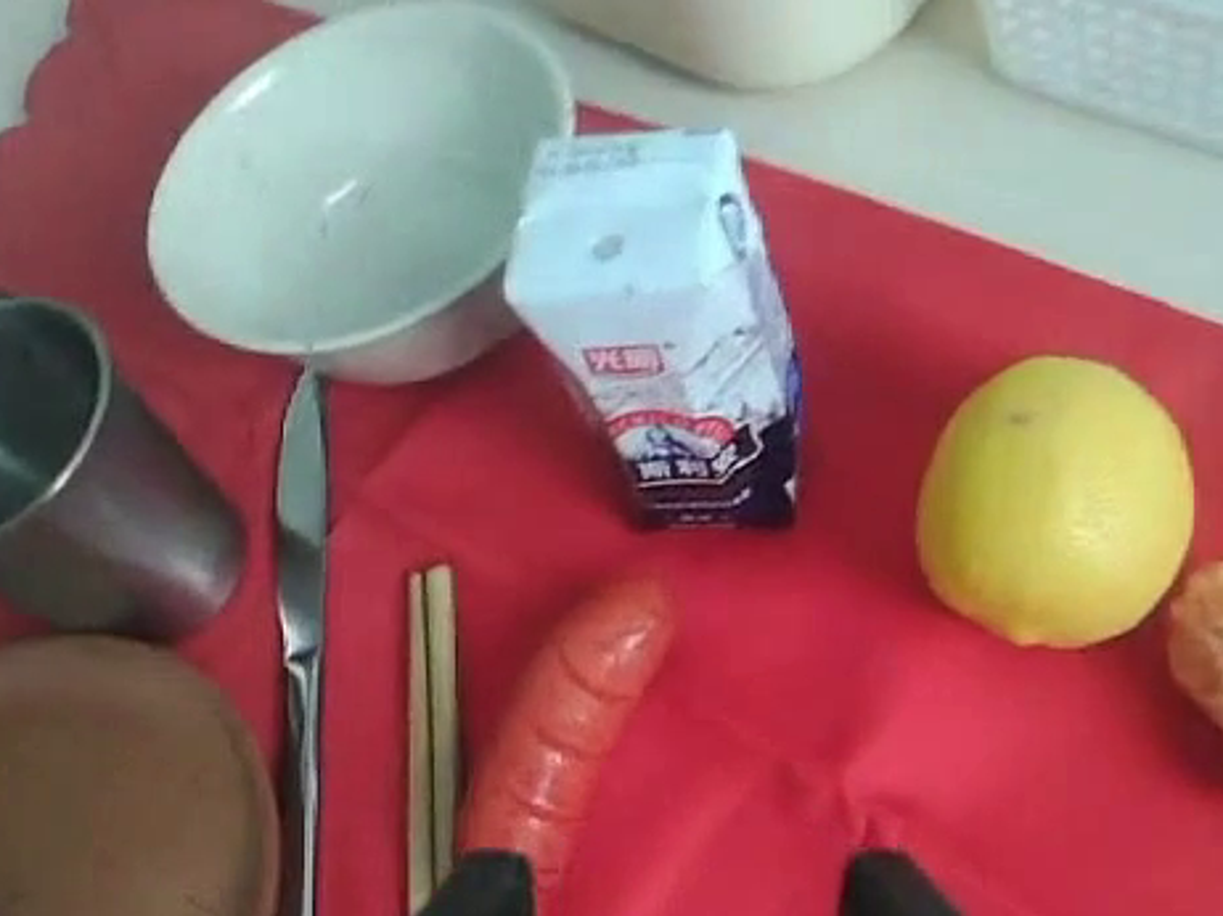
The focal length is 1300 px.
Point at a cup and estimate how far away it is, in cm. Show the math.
Location: (6, 464)
Opposite edges: (5, 599), (103, 336)
Apparent span = sqrt((103 - 5)^2 + (599 - 336)^2) = 281 px
Actual span ≈ 7.2 cm
Depth = focal length * actual span / apparent span = 1300 * 7.2 / 281 = 33.3 cm
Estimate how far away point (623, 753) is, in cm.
32.1
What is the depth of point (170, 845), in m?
0.334
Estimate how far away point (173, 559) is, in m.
0.356
